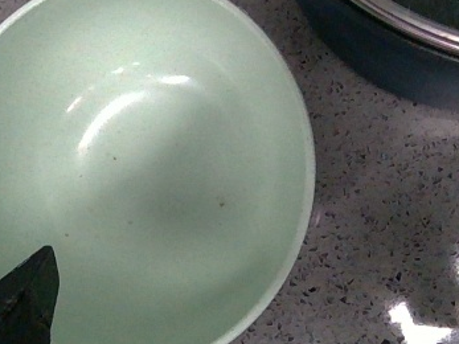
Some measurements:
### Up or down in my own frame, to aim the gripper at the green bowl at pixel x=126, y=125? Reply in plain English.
You'd move down.

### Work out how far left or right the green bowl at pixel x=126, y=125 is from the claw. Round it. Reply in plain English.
Estimate: 5cm left.

